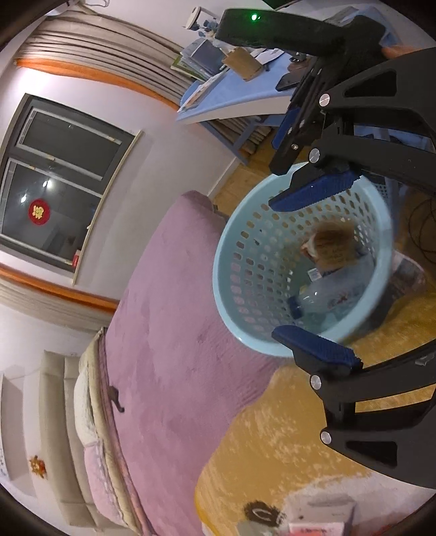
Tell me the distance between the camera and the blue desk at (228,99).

22.6 inches

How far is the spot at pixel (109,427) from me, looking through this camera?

36.1 inches

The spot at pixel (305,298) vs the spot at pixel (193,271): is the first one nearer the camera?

yes

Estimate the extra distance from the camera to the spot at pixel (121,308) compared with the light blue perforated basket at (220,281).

39.5 inches

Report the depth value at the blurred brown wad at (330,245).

12.6 inches

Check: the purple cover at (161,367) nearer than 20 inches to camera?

no

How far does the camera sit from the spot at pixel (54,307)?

66.5 inches

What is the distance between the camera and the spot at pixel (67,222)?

60.9 inches

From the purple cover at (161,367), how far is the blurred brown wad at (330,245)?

28.0 inches

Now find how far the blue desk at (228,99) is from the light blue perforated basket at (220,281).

27.0 inches

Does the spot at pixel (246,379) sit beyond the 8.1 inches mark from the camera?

yes

